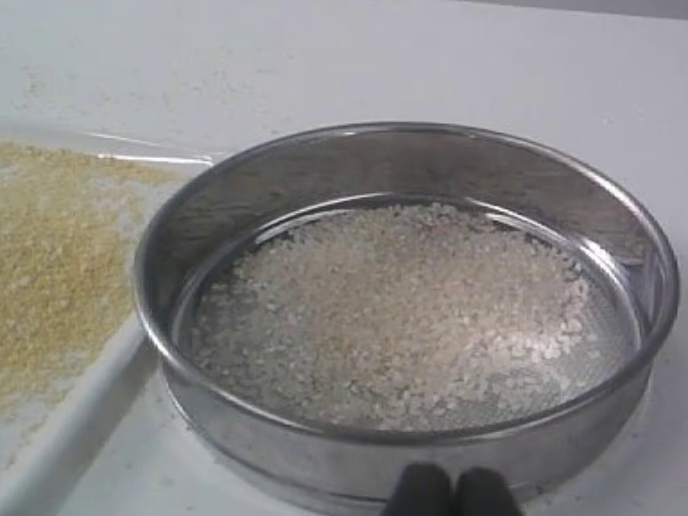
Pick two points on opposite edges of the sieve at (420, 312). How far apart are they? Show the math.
Real size ≈ 19.3 cm
Opposite edges: (152, 343), (677, 284)
Apparent size = sqrt((677 - 152)^2 + (343 - 284)^2) = 528 px
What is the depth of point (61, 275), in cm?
39.5
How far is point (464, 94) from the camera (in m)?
0.579
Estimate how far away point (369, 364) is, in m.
0.371
